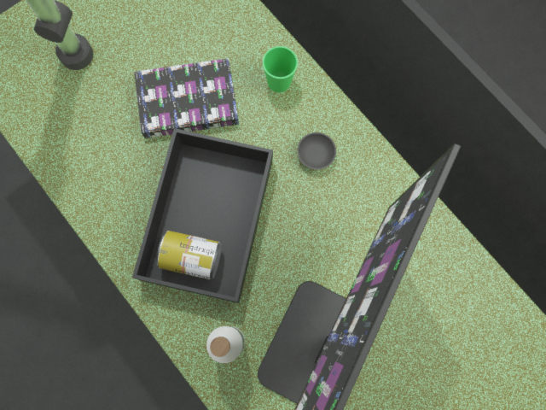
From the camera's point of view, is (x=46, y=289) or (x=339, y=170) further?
(x=46, y=289)

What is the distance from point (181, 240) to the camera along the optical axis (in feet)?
3.292

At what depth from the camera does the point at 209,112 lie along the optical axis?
3.611ft

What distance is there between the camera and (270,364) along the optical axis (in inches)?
39.95

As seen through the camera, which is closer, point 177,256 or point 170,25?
point 177,256

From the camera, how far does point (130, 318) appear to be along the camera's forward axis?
165.1 centimetres

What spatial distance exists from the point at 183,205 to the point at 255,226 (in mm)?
168

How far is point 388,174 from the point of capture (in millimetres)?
1112

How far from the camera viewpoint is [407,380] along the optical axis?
1.021 m

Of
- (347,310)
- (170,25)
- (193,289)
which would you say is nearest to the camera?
(347,310)

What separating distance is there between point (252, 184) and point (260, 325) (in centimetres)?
28.5

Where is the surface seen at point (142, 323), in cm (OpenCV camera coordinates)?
(-40.6, 36.6, 164.8)

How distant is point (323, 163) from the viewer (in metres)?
1.107

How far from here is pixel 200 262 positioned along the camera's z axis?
3.251 ft

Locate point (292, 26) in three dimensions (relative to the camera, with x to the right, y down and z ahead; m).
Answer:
(0.055, -0.509, 1.523)

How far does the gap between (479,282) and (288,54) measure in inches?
23.62

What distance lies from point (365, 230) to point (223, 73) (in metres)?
0.441

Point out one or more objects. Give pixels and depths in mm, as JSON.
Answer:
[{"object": "bottle", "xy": [225, 344], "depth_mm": 808}, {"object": "monitor", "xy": [357, 312], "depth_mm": 734}]
